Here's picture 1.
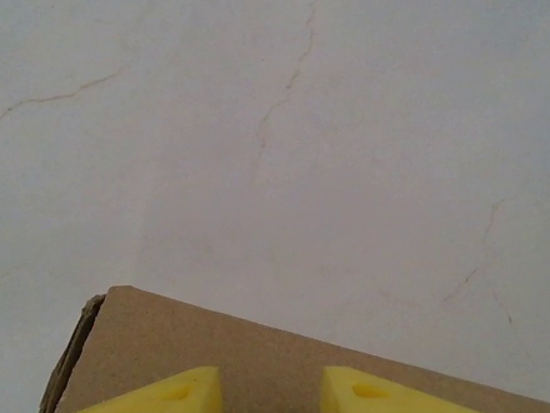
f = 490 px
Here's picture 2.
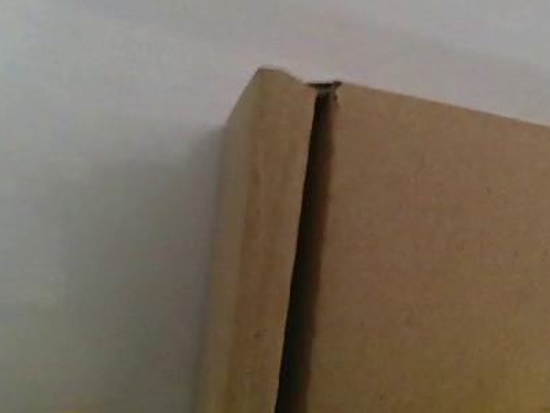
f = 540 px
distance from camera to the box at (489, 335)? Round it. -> Roughly 9 cm
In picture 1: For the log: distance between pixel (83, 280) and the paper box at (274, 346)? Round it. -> Roughly 19 cm
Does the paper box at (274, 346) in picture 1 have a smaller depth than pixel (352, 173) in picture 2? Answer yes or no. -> No
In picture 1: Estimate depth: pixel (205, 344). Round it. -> Roughly 10 cm
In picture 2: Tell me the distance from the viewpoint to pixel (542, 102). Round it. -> Roughly 15 cm
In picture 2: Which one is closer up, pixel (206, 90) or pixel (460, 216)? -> Pixel (460, 216)
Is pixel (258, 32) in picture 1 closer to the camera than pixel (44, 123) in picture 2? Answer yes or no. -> No
